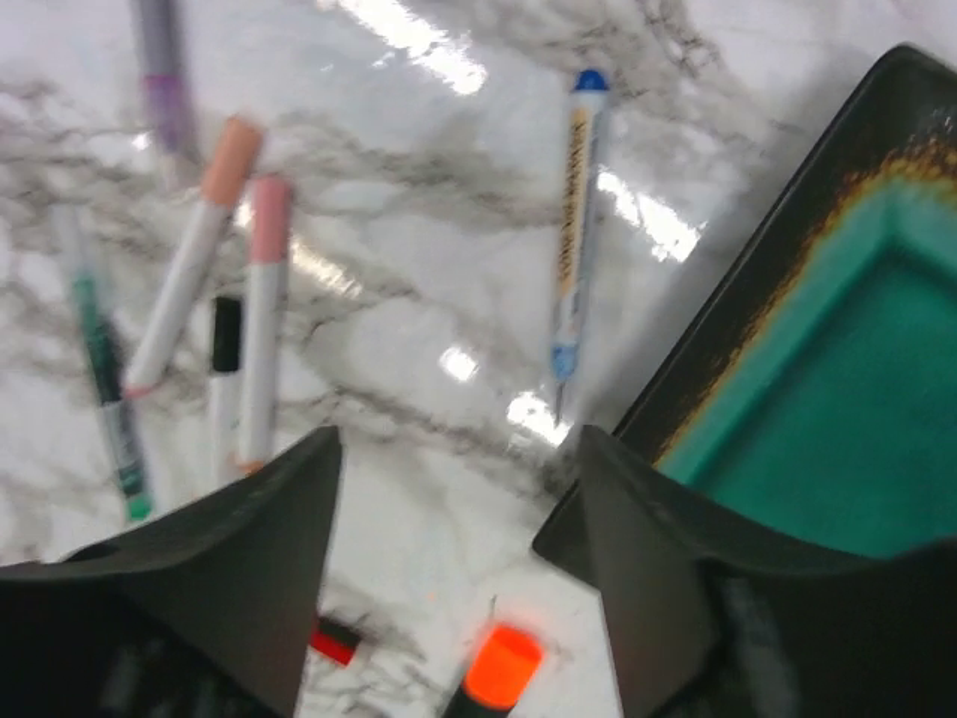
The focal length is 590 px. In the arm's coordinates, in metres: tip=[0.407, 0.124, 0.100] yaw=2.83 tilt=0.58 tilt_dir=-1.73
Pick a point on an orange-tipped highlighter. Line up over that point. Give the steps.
Orange-tipped highlighter: pixel (510, 657)
Going straight down, the gripper lands at: (488, 347)
Offset right in the image ≈ 0.009 m
Offset up in the image ≈ -0.143 m
Image right, in the arm's axes = (cos(yaw), sin(yaw)) = (cos(2.83), sin(2.83)) = (-0.952, 0.307)
Image up, in the arm's axes = (-sin(yaw), cos(yaw)) = (-0.307, -0.952)
Move = offset right * image right + offset up * image up = 0.009 * (-0.952, 0.307) + (-0.143) * (-0.307, -0.952) = (0.035, 0.139) m
Goal = tip + move = (0.407, 0.124) + (0.035, 0.139) = (0.442, 0.263) m
Length of the move = sqrt(0.035^2 + 0.139^2) = 0.143 m
Already lined up (within 0.02 m)? 0.143 >= 0.02, so no
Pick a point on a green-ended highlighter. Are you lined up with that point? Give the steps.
Green-ended highlighter: pixel (81, 268)
Going straight down, the gripper lands at: (488, 347)
Offset right in the image ≈ -0.166 m
Offset up in the image ≈ 0.030 m
Image right, in the arm's axes = (cos(yaw), sin(yaw)) = (cos(2.83), sin(2.83)) = (-0.952, 0.307)
Image up, in the arm's axes = (-sin(yaw), cos(yaw)) = (-0.307, -0.952)
Move = offset right * image right + offset up * image up = -0.166 * (-0.952, 0.307) + 0.030 * (-0.307, -0.952) = (0.149, -0.080) m
Goal = tip + move = (0.407, 0.124) + (0.149, -0.080) = (0.556, 0.044) m
Length of the move = sqrt(0.149^2 + (-0.080)^2) = 0.169 m
Lined up (within 0.02 m)? 0.169 >= 0.02, so no
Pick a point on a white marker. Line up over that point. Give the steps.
White marker: pixel (241, 138)
Going straight down, the gripper lands at: (488, 347)
Offset right in the image ≈ -0.086 m
Offset up in the image ≈ 0.078 m
Image right, in the arm's axes = (cos(yaw), sin(yaw)) = (cos(2.83), sin(2.83)) = (-0.952, 0.307)
Image up, in the arm's axes = (-sin(yaw), cos(yaw)) = (-0.307, -0.952)
Move = offset right * image right + offset up * image up = -0.086 * (-0.952, 0.307) + 0.078 * (-0.307, -0.952) = (0.058, -0.101) m
Goal = tip + move = (0.407, 0.124) + (0.058, -0.101) = (0.465, 0.023) m
Length of the move = sqrt(0.058^2 + (-0.101)^2) = 0.116 m
Already lined up (within 0.02 m)? 0.116 >= 0.02, so no
